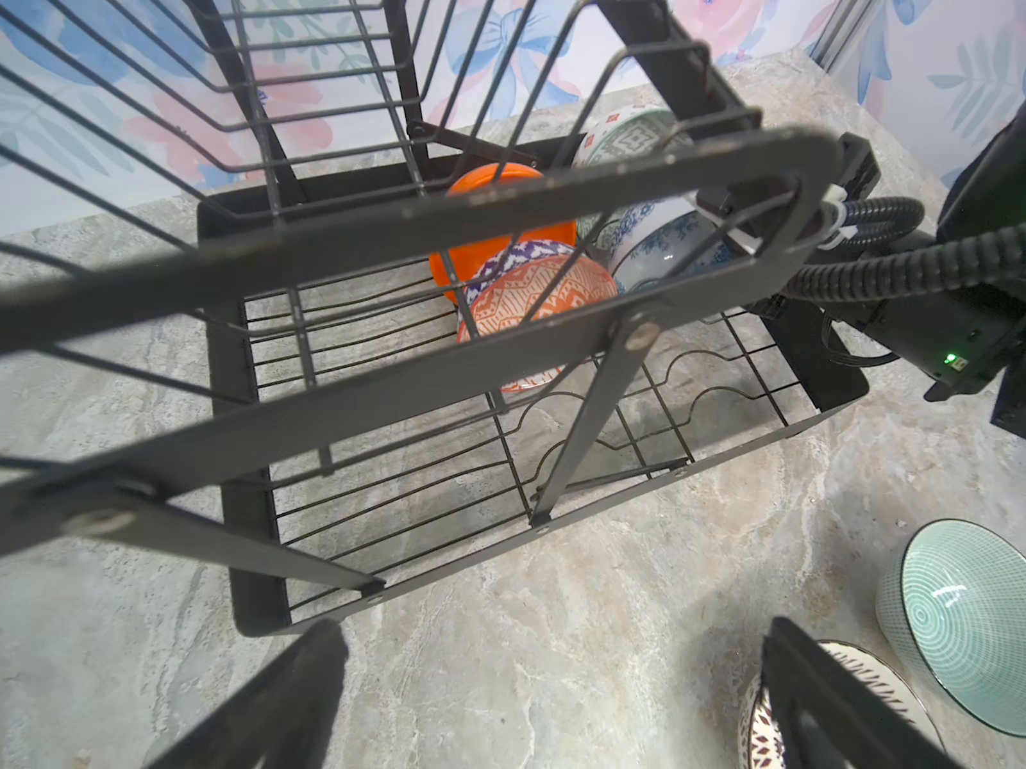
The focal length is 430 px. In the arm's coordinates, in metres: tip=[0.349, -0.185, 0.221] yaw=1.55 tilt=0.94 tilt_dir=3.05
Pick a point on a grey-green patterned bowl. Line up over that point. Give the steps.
Grey-green patterned bowl: pixel (968, 610)
Spot straight below the gripper: (514, 633)
Error right in the picture ≈ 0.324 m
Error up in the picture ≈ 0.012 m
Picture right, in the arm's axes = (cos(yaw), sin(yaw)) = (cos(1.55), sin(1.55)) = (0.021, 1.000)
Picture up, in the arm's axes = (-sin(yaw), cos(yaw)) = (-1.000, 0.021)
Move = error right * picture right + error up * picture up = 0.324 * (0.021, 1.000) + 0.012 * (-1.000, 0.021) = (-0.005, 0.324) m
New position = tip + move = (0.349, -0.185) + (-0.005, 0.324) = (0.344, 0.139) m
Distance to move = sqrt((-0.005)^2 + 0.324^2) = 0.324 m
Lined up before the move (within 0.02 m)? 0.324 >= 0.02, so no
